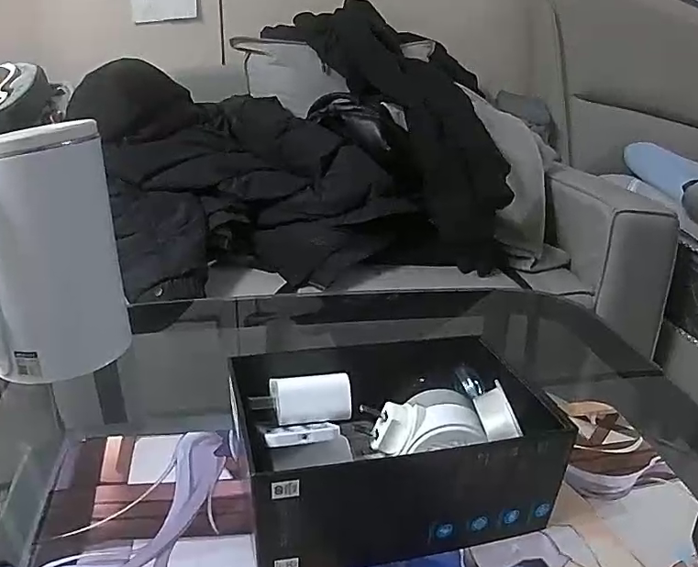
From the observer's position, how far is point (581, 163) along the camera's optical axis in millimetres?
1489

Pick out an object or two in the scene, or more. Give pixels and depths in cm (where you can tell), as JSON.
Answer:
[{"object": "glass table", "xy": [589, 366]}, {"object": "round white gadget", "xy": [429, 423], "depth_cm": 30.6}, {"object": "white cylinder", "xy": [312, 395], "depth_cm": 31.3}]

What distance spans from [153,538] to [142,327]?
12.59 inches

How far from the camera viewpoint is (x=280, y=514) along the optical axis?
24.2cm

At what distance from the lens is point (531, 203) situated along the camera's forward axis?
3.516 ft

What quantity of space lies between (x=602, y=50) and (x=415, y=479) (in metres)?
1.621

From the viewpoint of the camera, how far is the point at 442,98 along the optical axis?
981mm

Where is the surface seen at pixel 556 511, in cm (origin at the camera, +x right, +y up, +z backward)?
(13.5, -13.6, -31.8)

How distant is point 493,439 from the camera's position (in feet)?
0.934

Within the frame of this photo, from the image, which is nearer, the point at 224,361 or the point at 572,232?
the point at 224,361

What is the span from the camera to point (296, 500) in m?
0.242

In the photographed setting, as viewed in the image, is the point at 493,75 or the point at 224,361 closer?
the point at 224,361

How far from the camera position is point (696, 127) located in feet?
5.171

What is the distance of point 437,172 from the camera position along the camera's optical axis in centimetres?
96.5

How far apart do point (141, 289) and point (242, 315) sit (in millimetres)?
289

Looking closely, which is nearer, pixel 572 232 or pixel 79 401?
pixel 79 401

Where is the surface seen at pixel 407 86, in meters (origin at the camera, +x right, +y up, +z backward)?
(0.115, 0.365, -0.995)

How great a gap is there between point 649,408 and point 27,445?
52.0cm
